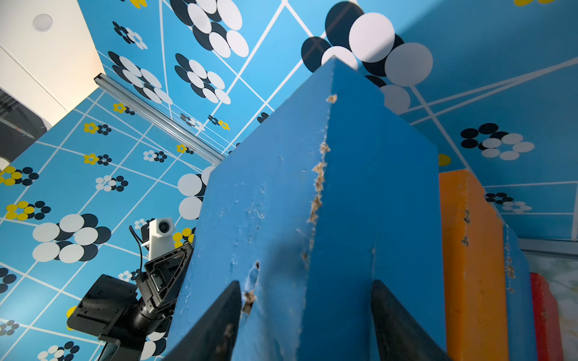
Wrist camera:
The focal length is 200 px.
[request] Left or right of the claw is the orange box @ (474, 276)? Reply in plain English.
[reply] I'm going with right.
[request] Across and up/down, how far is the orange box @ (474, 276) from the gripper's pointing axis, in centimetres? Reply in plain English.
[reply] It's 14.0 centimetres right and 5.3 centimetres down.
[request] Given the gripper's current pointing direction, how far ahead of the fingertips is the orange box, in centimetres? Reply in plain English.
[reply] 5.1 centimetres from the fingertips.
